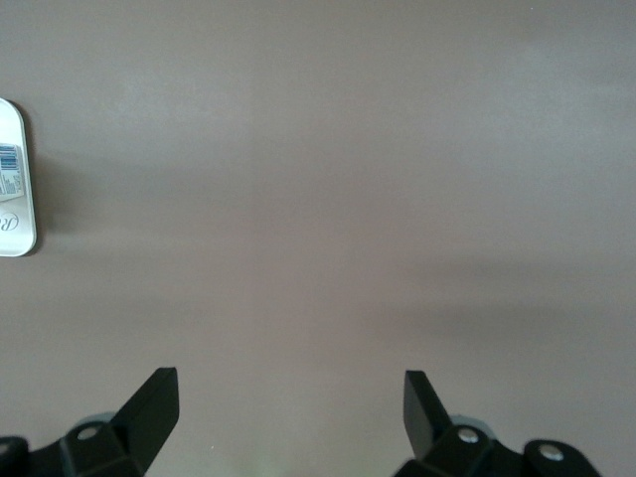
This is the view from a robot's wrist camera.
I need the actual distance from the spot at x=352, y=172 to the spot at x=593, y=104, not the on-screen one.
Close to 0.330 m.
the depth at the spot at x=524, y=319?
It's 0.565 m away.
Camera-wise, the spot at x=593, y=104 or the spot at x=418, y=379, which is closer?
The spot at x=418, y=379 is nearer.
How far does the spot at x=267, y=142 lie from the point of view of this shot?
I'd say 0.524 m.
